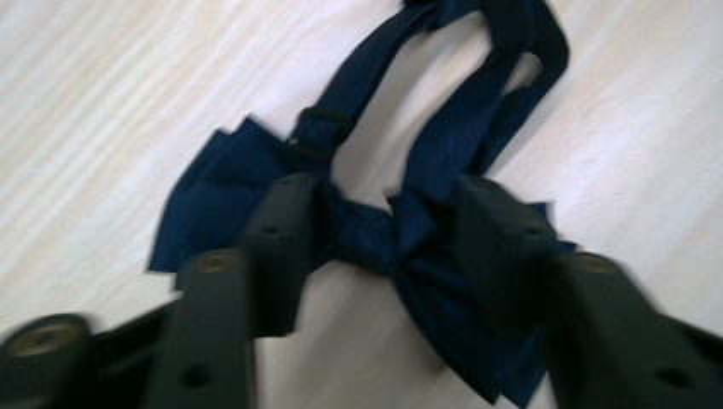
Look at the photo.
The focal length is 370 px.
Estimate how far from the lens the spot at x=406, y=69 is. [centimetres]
12.0 centimetres or so.
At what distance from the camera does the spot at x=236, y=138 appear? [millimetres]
It's 106 millimetres away.
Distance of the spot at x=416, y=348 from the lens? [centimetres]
I'd say 11.3 centimetres.
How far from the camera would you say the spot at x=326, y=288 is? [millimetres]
About 115 millimetres.
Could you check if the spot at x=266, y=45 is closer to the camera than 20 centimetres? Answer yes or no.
yes
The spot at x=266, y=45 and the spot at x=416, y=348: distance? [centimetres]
About 10.9 centimetres.
